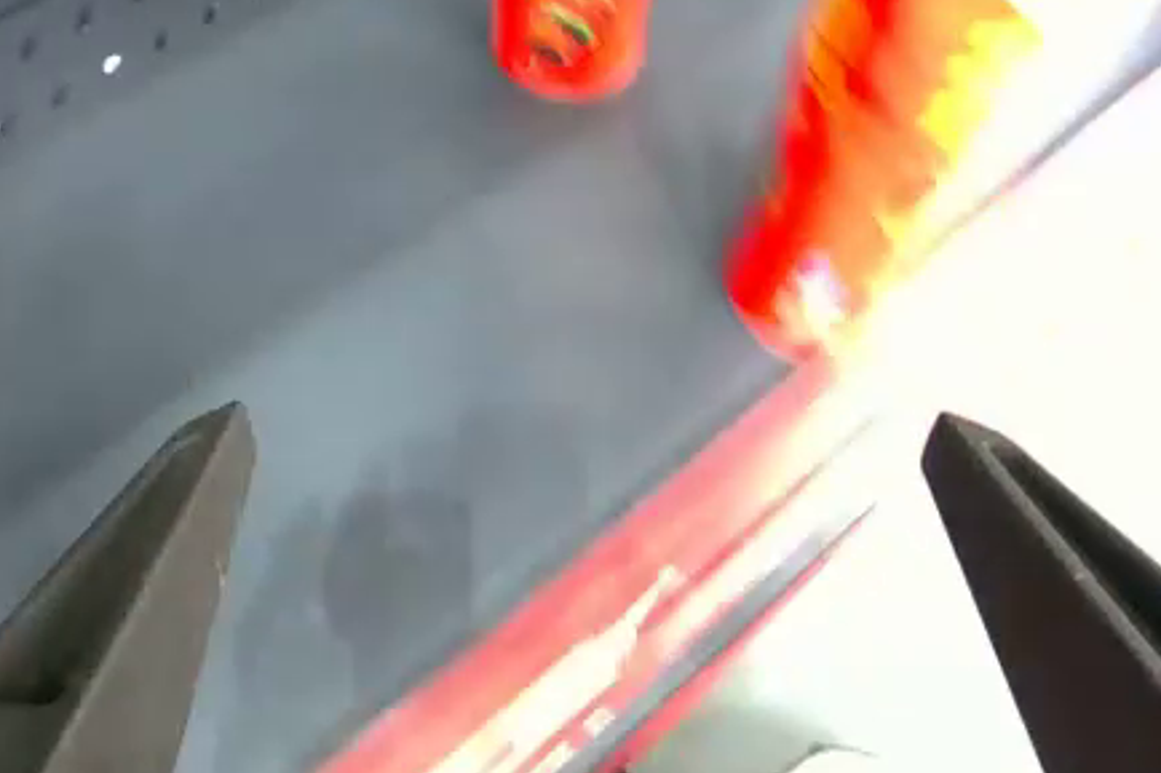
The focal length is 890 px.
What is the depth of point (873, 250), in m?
0.289
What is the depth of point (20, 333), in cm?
35.4
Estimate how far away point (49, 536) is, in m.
0.315
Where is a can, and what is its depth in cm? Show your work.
Position in the image: (568, 22)
Opposite edges: (493, 41), (646, 41)
Span in the image = 646 - 493 = 153 px
Real span: about 6.7 cm
Distance from the camera = focal length * real span / span in the image = 890 * 6.7 / 153 = 39.0 cm
